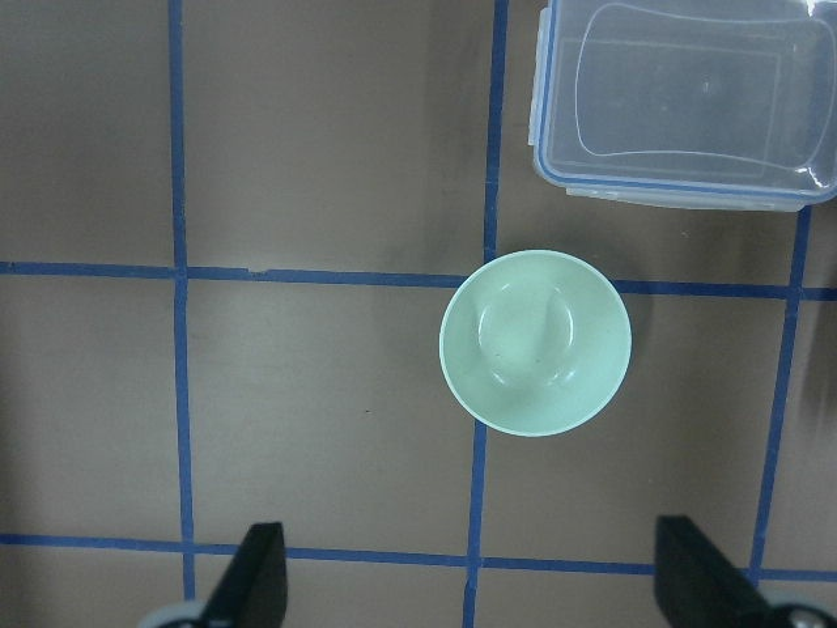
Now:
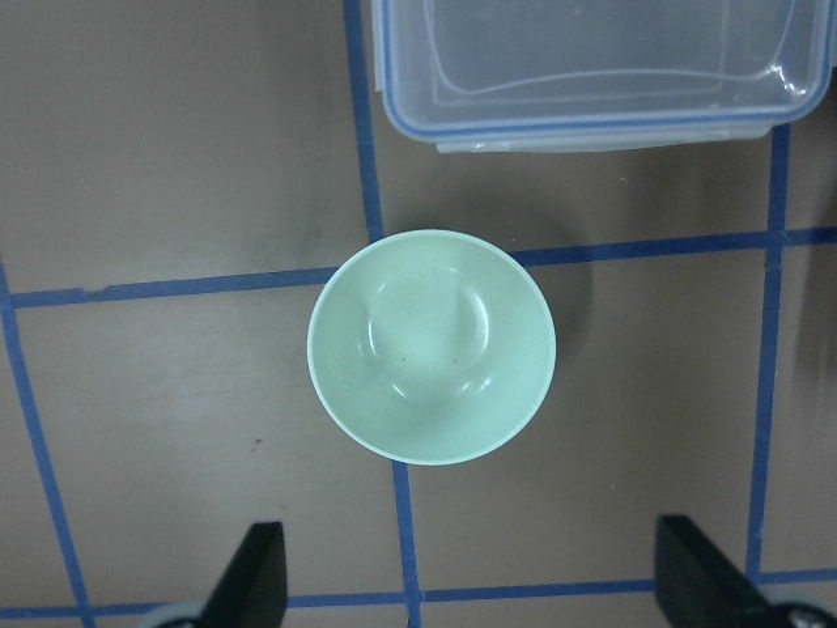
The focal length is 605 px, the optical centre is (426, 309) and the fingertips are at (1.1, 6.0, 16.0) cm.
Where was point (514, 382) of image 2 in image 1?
[591, 379]
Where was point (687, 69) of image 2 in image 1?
[748, 157]
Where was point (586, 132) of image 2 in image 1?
[676, 192]
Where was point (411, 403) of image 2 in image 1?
[506, 386]
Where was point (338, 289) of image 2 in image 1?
[466, 291]
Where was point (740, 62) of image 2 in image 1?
[783, 157]
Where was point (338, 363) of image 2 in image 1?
[456, 348]
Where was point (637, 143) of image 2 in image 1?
[707, 205]
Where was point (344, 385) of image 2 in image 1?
[456, 368]
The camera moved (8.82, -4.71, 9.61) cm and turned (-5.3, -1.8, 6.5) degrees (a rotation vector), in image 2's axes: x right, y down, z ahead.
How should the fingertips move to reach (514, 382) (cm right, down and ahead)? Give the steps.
In image 1: (591, 379)
Lens distortion: small
Corrected for the turn = (591, 379) rotated by (5.3, 1.8, -6.5) degrees = (614, 303)
Disparity in x = 614 - 514 = 100 px
Pixels from centre = 614 - 426 = 188 px
Depth = (focal length * move right - pixels from centre * move ahead) / disparity = (605 * 8.82 - 188 * 9.61) / 100 = (5336.1 - 1806.68) / 100 = 3529.42 / 100 = 35.3 cm
Right of the camera = (x - centre x) * depth / focal length = (514 - 426) * 35.3 / 605 = 5.1 cm
Down from the camera = (y - centre y) * depth / focal length = (382 - 309) * 35.3 / 605 = 4.3 cm
Offset = (right, down, depth) - fingertips = (5.1, 4.3, 35.3) - (1.1, 6.0, 16.0) = (4.0, -1.7, 19.3) cm
If I closed now, would that point be between the fingertips? no
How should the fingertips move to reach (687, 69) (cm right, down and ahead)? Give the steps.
In image 1: (748, 157)
Lens distortion: small
Corrected for the turn = (748, 157) rotated by (5.3, 1.8, -6.5) degrees = (760, 54)
Disparity in x = 760 - 687 = 73 px
Pixels from centre = 760 - 426 = 334 px
Depth = (focal length * move right - pixels from centre * move ahead) / disparity = (605 * 8.82 - 334 * 9.61) / 73 = (5336.1 - 3209.74) / 73 = 2126.36 / 73 = 29.1 cm
Right of the camera = (x - centre x) * depth / focal length = (687 - 426) * 29.1 / 605 = 12.6 cm
Down from the camera = (y - centre y) * depth / focal length = (69 - 309) * 29.1 / 605 = -11.5 cm
Offset = (right, down, depth) - fingertips = (12.6, -11.5, 29.1) - (1.1, 6.0, 16.0) = (11.5, -17.5, 13.1) cm
If I closed now, would that point be between the fingertips? no
